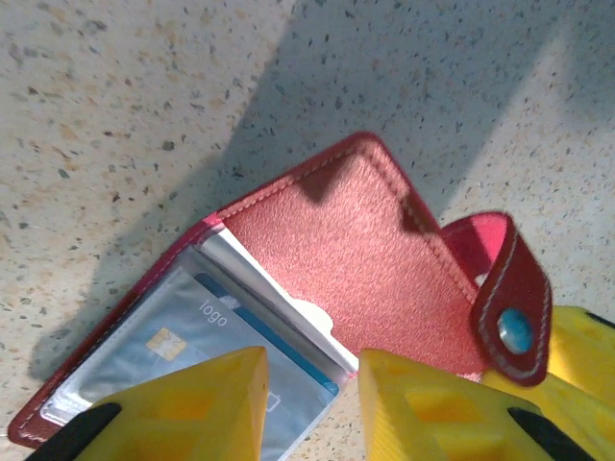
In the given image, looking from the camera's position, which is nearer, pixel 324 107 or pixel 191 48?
pixel 191 48

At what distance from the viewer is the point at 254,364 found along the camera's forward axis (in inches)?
3.09

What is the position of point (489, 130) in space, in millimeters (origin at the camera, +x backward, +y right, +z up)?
(-174, 85, 47)

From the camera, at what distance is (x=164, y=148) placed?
119 millimetres

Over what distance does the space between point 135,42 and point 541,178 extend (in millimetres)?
199

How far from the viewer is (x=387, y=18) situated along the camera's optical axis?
0.138 meters

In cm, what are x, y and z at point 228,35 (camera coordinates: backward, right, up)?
(-11.7, -2.5, 6.2)

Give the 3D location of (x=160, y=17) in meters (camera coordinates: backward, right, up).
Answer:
(-0.109, -0.043, 0.062)

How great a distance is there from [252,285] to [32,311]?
6.9cm

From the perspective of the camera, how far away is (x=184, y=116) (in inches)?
4.68

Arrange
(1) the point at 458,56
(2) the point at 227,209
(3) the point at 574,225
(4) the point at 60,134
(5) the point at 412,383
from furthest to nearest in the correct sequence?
1. (3) the point at 574,225
2. (1) the point at 458,56
3. (2) the point at 227,209
4. (4) the point at 60,134
5. (5) the point at 412,383

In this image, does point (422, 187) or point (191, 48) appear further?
point (422, 187)

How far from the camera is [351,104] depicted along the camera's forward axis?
14.1cm

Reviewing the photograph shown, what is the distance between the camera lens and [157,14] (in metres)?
0.108

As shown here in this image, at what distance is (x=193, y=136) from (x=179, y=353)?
7.2 cm

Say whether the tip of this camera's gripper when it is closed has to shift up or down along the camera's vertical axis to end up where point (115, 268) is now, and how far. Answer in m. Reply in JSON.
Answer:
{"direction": "up", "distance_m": 0.022}

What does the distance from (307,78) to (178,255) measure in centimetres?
7.6

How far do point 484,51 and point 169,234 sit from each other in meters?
0.150

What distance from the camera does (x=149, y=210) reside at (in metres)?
0.122

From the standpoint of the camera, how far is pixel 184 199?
0.412 feet

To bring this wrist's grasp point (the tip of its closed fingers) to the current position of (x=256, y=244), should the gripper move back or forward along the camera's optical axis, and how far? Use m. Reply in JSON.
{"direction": "forward", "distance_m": 0.038}

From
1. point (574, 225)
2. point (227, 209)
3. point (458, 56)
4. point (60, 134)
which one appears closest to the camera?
point (60, 134)

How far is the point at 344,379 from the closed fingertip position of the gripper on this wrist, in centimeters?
7.1

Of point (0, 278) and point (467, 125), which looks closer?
point (0, 278)

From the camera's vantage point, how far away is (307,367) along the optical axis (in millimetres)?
145

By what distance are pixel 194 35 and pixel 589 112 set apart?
207mm

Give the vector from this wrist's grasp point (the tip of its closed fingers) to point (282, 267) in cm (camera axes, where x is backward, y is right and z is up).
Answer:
(-4.2, -1.0, 2.1)
